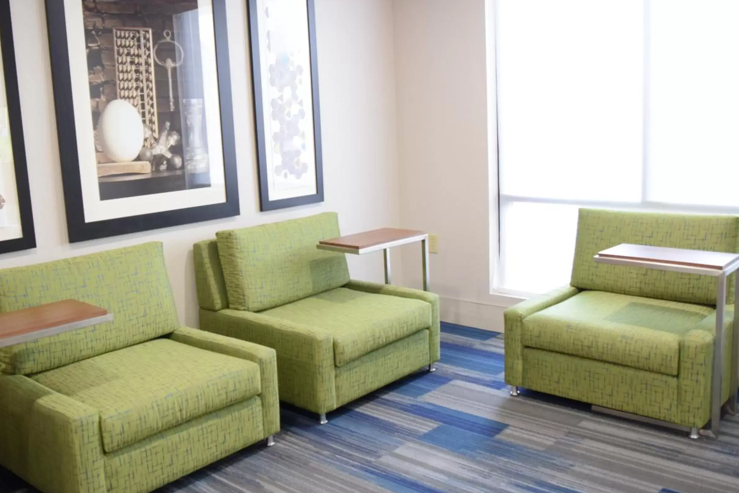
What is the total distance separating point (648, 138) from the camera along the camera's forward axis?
4020 mm

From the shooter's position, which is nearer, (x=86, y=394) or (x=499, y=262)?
(x=86, y=394)

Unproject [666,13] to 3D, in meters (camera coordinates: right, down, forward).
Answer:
(1.43, -1.12, 3.88)

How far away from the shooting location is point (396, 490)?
112 inches

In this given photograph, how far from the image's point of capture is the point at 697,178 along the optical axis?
390 centimetres

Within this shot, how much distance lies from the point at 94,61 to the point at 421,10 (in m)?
2.11

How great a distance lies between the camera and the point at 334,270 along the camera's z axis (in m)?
4.14

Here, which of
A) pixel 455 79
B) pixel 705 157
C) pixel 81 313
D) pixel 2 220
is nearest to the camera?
pixel 81 313

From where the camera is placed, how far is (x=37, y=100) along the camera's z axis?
3.22 meters

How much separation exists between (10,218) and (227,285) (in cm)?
103

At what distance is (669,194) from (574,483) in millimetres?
1769

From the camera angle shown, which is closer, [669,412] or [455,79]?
[669,412]

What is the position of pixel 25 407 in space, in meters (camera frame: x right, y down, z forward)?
(-1.21, 0.57, 2.72)

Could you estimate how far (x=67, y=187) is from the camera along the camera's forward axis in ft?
10.9

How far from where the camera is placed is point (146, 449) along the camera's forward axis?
8.92 feet

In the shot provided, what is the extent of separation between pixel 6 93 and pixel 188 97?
86 cm

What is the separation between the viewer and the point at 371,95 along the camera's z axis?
15.7ft

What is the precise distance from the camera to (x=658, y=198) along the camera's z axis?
13.3 feet

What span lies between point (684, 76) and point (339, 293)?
199cm

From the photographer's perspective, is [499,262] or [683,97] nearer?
[683,97]

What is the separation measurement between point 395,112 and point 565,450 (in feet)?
8.33

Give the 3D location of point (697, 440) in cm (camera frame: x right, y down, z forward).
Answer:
(129, 77, 316)

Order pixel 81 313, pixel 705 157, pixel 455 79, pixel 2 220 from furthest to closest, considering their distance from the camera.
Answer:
pixel 455 79
pixel 705 157
pixel 2 220
pixel 81 313
